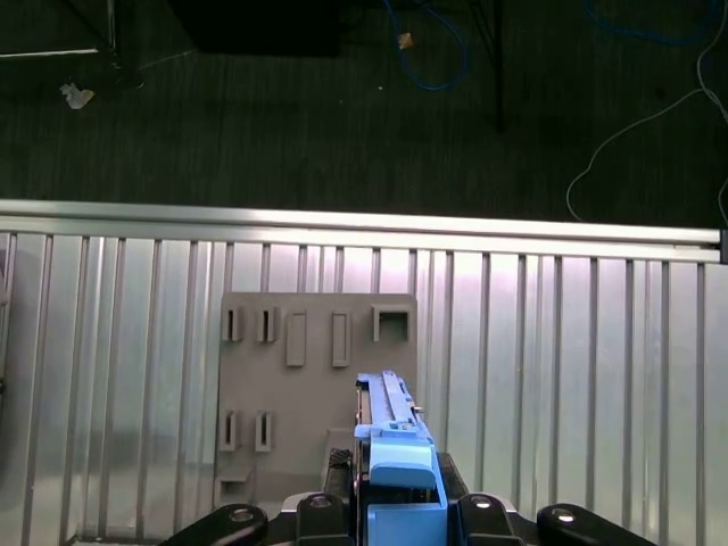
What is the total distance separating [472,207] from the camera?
4.271 feet

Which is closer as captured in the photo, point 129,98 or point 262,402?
point 262,402

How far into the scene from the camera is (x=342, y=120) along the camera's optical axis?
1.314 meters

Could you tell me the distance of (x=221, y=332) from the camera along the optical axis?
0.479 m

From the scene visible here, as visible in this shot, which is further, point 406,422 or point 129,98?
point 129,98

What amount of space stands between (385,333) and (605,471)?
0.928 ft

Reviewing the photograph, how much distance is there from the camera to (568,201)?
130.7cm

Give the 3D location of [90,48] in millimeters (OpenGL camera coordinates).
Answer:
(-779, 656, -1265)

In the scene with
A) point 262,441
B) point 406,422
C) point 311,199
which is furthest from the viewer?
point 311,199

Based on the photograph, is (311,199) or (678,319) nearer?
(678,319)

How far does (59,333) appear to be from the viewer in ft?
1.573

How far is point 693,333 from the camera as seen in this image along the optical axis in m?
0.490

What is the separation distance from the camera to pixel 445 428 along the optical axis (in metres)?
0.481

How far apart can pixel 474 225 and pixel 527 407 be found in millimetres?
205

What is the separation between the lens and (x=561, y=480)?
48.1 centimetres

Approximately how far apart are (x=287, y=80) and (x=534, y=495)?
4.079 feet

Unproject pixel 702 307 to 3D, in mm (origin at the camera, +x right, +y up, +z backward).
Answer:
(374, -32, -492)

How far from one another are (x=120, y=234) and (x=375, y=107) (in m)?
0.995

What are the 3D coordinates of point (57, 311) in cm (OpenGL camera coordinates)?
(-33.1, -3.5, -48.1)

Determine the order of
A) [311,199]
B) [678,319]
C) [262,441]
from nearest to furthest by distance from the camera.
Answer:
[262,441]
[678,319]
[311,199]

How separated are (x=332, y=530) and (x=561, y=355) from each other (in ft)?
1.482

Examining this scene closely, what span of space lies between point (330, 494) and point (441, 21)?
1490 mm

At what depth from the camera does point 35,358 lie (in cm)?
47.8
